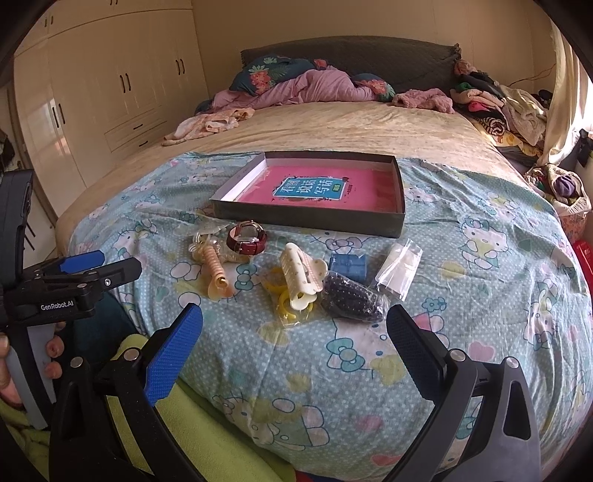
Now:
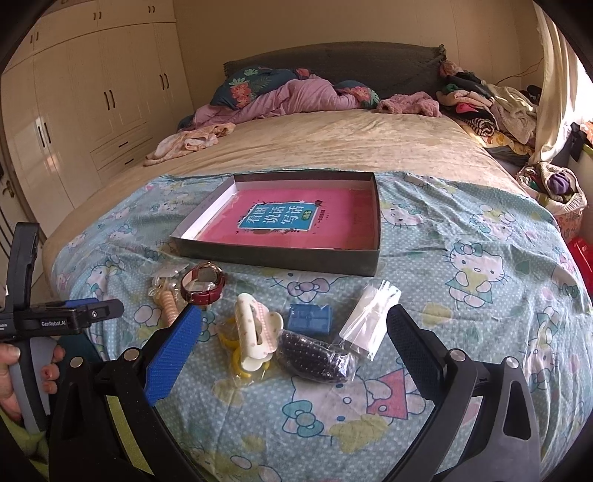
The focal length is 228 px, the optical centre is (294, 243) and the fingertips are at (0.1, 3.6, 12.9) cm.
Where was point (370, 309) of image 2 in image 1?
[399, 260]
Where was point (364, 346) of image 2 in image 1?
[396, 289]
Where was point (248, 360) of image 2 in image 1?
[298, 298]
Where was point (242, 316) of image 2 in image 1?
[291, 260]
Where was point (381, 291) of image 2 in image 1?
[406, 248]
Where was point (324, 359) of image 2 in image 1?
[364, 298]
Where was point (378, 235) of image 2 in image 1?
[403, 203]
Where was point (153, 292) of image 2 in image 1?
[193, 248]
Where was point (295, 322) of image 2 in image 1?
[337, 268]
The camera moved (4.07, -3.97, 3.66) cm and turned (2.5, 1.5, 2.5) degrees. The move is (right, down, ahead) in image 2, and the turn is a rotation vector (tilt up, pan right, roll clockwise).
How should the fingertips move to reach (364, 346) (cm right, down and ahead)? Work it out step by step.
Same point in image 1: (396, 289)
Lens distortion: too large to triangulate
Depth ≈ 18.4 cm
Right of the camera ≈ 6.3 cm
Down from the camera ≈ 9.3 cm
From the fingertips = (right, down, depth) - fingertips = (6.3, 9.3, 18.4) - (0.1, 3.6, 12.9) = (6.2, 5.7, 5.5) cm
Is that point where the fingertips would close? no
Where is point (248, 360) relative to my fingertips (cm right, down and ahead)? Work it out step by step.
Same point in image 1: (298, 298)
Lens distortion: too large to triangulate
Depth ≈ 18.0 cm
Right of the camera ≈ -4.1 cm
Down from the camera ≈ 10.3 cm
From the fingertips = (right, down, depth) - fingertips = (-4.1, 10.3, 18.0) - (0.1, 3.6, 12.9) = (-4.2, 6.7, 5.1) cm
Is that point where the fingertips would close? no
